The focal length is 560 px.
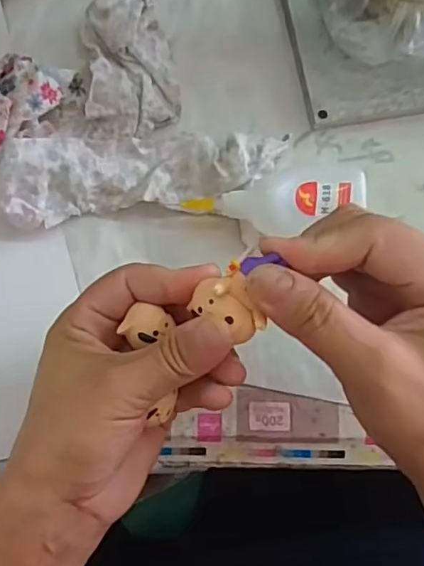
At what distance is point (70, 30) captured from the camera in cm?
35.3

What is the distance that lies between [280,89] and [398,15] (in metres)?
0.078

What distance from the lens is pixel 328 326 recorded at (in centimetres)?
21.5

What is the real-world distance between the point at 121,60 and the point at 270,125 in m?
0.100

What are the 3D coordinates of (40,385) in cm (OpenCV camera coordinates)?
(-7.7, 4.6, 24.4)

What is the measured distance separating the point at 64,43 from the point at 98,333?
7.94 inches

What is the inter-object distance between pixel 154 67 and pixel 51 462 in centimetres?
24.2

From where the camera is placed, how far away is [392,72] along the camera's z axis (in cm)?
36.5

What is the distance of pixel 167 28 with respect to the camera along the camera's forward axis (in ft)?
1.192

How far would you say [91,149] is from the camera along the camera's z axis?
12.74 inches

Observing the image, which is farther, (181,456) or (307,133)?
(307,133)

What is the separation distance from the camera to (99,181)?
1.063 ft

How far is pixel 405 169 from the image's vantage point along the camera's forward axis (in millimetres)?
365

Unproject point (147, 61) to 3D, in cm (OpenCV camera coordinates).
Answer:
(-4.0, -13.5, 34.6)

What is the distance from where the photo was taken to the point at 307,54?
0.363m

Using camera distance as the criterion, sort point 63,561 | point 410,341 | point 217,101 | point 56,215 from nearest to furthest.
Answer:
point 410,341 < point 63,561 < point 56,215 < point 217,101

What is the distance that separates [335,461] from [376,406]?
0.430ft

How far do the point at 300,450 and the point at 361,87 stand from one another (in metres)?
0.223

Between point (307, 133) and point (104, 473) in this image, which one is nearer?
point (104, 473)

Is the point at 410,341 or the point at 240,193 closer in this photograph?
the point at 410,341

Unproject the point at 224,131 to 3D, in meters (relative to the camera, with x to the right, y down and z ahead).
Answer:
(0.007, -0.093, 0.354)

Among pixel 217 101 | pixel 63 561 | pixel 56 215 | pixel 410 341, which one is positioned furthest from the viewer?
pixel 217 101

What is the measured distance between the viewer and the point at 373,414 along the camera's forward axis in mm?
218
